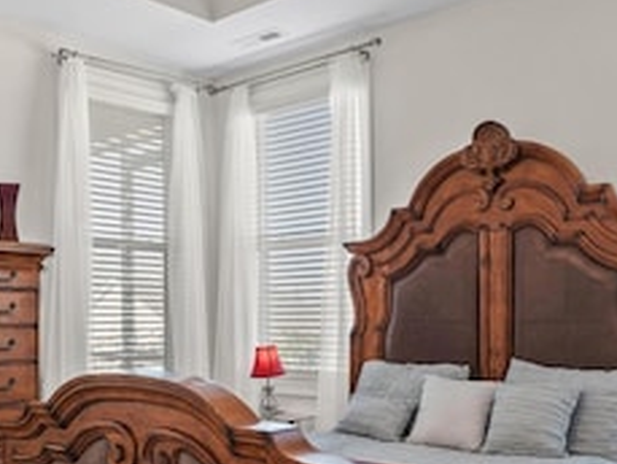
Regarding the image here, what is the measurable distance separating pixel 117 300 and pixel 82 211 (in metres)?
0.68

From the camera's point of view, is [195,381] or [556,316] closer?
[195,381]

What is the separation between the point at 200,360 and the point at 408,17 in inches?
94.9

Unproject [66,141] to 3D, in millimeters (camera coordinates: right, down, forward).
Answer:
(-1390, -504, 4574)

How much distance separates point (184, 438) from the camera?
2208mm

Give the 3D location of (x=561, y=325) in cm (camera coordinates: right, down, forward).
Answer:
(115, 44, 382)

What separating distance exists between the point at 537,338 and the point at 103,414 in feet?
7.25

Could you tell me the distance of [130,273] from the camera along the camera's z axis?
507 cm

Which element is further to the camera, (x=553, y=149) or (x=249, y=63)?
(x=249, y=63)

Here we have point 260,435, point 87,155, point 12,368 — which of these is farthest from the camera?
point 87,155

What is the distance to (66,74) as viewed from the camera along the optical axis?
182 inches

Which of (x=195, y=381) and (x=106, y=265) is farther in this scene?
(x=106, y=265)

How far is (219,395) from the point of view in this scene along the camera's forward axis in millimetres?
2180

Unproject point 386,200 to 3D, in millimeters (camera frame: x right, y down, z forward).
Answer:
(421, -158, 4654)

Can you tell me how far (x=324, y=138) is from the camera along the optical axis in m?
5.03

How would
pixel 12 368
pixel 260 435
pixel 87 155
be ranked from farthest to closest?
pixel 87 155
pixel 12 368
pixel 260 435

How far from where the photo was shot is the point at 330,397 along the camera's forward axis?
4626mm

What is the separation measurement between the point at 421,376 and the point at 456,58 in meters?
1.69

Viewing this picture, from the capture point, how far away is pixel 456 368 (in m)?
3.98

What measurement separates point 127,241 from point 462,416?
98.9 inches

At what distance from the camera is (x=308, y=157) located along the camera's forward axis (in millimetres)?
5084

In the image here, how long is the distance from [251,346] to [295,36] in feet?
6.23

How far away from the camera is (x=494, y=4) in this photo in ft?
14.3
